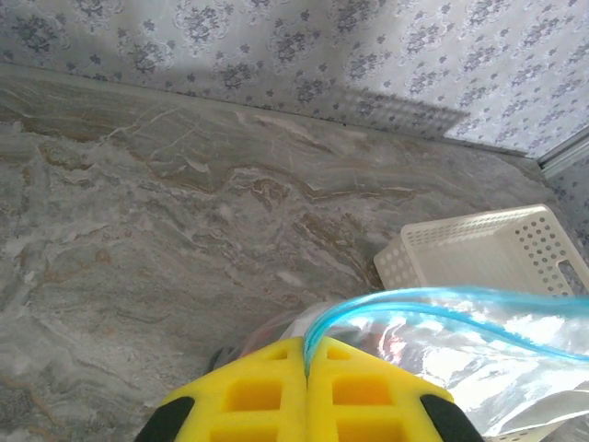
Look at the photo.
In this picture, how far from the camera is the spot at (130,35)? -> About 42.5 cm
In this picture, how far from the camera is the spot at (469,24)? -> About 49.5 cm
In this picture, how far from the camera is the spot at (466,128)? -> About 70.8 cm
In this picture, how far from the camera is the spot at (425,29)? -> About 49.0 cm
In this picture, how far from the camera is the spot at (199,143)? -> About 46.8 cm
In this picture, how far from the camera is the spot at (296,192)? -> About 49.4 cm
